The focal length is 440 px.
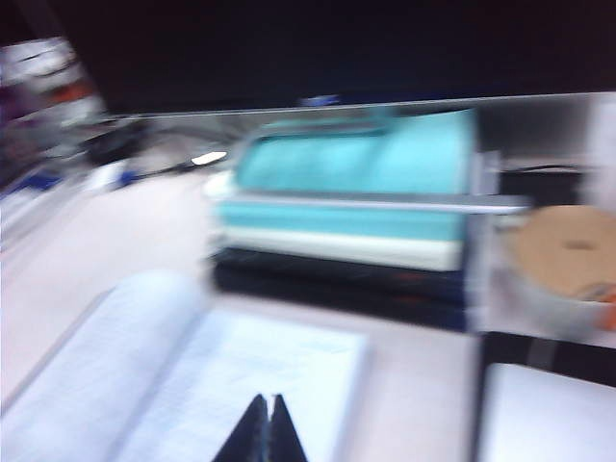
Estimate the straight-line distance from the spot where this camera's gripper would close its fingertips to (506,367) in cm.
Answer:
30.5

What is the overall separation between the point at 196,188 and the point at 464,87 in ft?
1.46

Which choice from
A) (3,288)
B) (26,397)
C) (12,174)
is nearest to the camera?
(26,397)

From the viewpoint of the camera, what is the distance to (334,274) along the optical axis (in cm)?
42.9

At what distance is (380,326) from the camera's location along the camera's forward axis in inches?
16.74

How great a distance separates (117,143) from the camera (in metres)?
0.76

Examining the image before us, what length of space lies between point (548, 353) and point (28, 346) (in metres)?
0.55

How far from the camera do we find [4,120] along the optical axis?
2.593 feet

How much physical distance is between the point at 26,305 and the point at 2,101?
1.433ft

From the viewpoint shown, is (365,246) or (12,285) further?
(12,285)

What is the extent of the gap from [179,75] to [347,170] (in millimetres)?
190

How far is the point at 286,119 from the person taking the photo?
0.56m

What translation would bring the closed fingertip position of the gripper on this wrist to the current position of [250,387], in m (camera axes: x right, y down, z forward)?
(-0.047, 0.103, 0.295)

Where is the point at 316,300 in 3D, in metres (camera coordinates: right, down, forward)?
(0.003, 0.073, 0.449)

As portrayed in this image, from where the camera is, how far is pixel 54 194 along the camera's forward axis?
28.55 inches

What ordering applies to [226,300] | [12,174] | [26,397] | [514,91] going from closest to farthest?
[514,91]
[26,397]
[226,300]
[12,174]

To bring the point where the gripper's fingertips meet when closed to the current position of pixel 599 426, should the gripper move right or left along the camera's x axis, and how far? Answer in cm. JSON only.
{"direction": "right", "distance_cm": 20.7}

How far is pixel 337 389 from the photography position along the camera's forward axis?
0.37 meters

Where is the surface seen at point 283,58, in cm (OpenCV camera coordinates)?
(-2.6, -14.9, 38.2)

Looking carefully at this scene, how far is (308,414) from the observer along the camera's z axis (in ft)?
1.19

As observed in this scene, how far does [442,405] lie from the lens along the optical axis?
360mm

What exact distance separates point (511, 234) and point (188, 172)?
20.20 inches

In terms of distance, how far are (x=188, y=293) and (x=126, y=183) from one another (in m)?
0.34

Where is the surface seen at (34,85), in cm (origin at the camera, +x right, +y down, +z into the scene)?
(-52.4, -27.1, 82.2)

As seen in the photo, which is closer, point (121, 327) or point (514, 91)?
point (514, 91)

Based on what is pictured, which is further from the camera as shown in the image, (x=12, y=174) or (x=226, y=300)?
(x=12, y=174)

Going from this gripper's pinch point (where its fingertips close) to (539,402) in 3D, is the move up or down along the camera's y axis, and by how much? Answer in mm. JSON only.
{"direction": "down", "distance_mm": 90}
